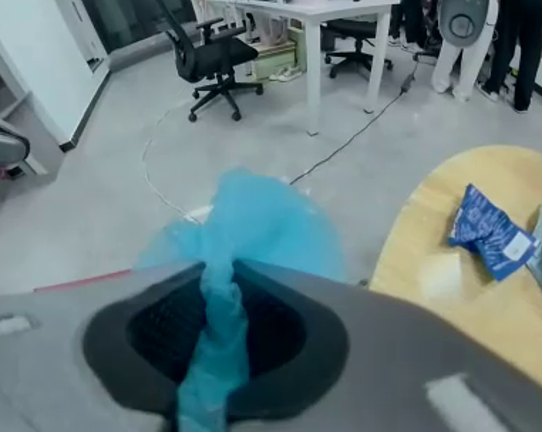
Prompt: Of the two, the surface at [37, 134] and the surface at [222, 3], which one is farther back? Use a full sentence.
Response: Seen from the camera, of the surface at [37, 134] and the surface at [222, 3] the further one is the surface at [222, 3].

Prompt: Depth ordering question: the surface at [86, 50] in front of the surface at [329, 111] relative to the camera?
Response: No.

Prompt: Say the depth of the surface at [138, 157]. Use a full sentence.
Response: The surface at [138, 157] has a depth from the camera of 134 centimeters.

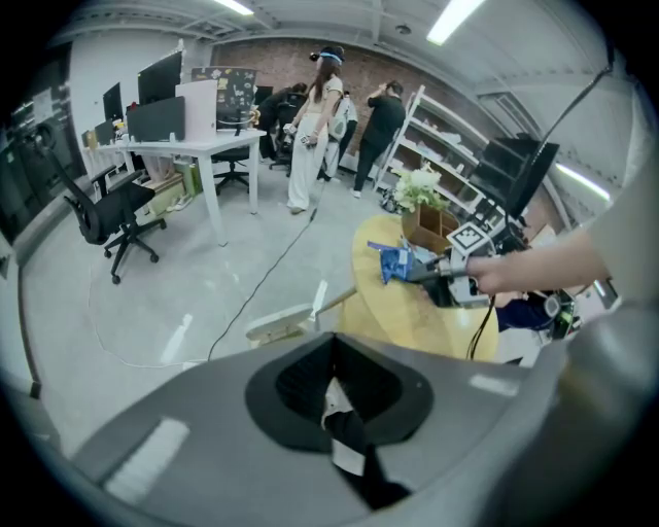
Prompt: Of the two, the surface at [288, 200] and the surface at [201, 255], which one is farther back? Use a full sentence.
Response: Seen from the camera, of the surface at [288, 200] and the surface at [201, 255] the further one is the surface at [288, 200].

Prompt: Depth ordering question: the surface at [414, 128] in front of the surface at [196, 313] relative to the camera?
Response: No.

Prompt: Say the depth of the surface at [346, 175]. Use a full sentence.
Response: The surface at [346, 175] has a depth from the camera of 298 centimeters.

